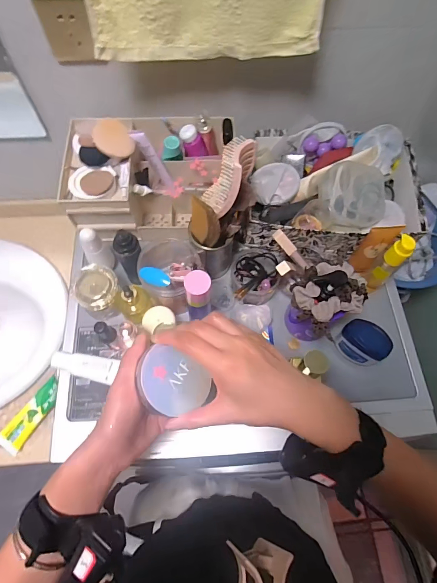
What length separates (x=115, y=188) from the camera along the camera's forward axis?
558mm

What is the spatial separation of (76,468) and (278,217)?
0.492 meters

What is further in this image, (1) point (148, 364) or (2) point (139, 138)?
(2) point (139, 138)

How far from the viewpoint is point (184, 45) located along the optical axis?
510 mm

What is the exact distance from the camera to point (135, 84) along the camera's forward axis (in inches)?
27.64

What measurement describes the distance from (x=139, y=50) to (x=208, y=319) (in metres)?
0.440

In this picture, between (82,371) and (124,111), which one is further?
(124,111)

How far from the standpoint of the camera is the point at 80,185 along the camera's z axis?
21.31 inches

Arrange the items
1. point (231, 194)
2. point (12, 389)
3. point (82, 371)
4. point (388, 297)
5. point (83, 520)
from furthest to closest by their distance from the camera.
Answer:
point (12, 389) → point (388, 297) → point (82, 371) → point (231, 194) → point (83, 520)

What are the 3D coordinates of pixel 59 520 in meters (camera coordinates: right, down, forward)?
(-0.139, 0.201, 0.294)

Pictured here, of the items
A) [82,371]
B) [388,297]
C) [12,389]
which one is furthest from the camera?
[12,389]

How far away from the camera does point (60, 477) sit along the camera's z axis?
0.977ft

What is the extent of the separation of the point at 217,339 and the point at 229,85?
631 mm

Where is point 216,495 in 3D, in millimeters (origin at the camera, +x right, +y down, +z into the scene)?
(-3, 272, 446)

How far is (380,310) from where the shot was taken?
23.77 inches

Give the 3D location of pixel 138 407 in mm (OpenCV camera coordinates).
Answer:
(-76, 110, 317)

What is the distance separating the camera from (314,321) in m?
0.444

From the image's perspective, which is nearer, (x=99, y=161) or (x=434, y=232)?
(x=99, y=161)

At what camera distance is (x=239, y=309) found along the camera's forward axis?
1.903 feet

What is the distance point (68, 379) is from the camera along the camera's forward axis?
0.528 metres

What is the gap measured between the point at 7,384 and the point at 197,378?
814mm

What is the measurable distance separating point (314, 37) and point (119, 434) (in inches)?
23.24

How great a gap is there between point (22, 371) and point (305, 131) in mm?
935
